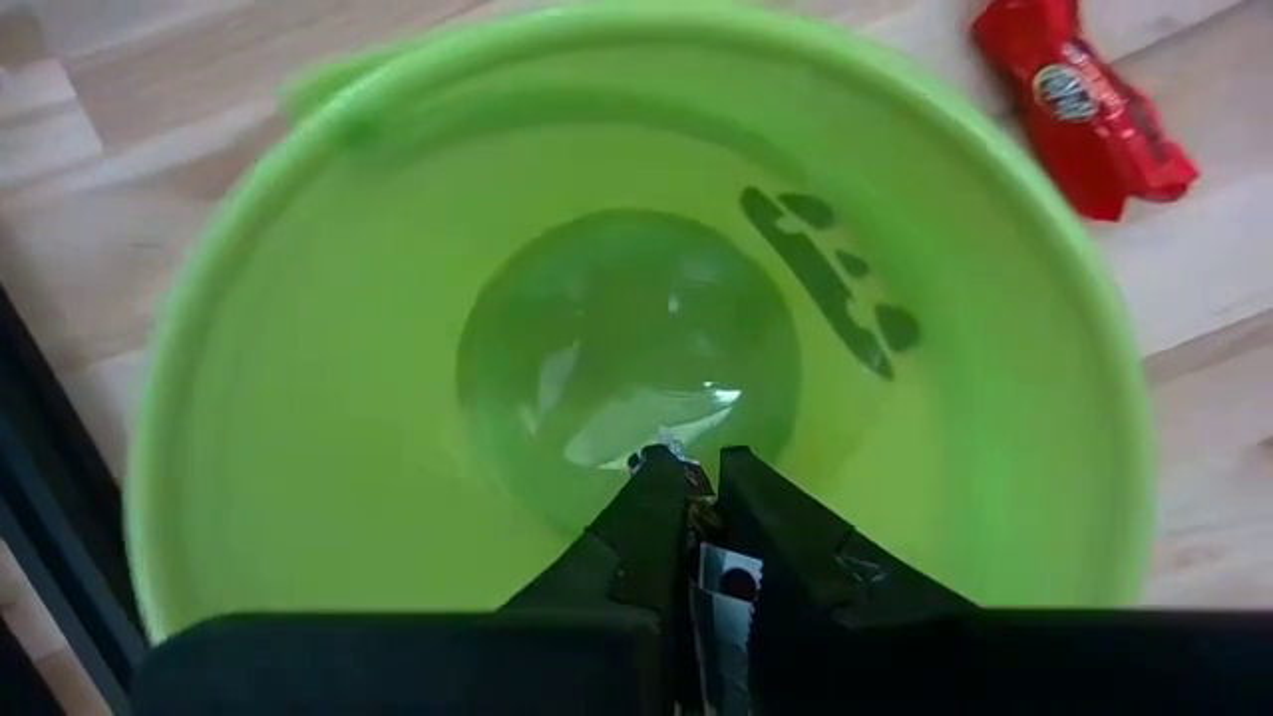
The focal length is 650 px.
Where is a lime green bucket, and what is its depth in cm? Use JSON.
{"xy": [611, 227], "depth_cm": 18.9}
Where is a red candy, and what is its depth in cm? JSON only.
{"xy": [1106, 152], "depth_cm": 18.8}
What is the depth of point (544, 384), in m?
0.201
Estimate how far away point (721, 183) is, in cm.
14.7
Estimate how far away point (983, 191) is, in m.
0.093
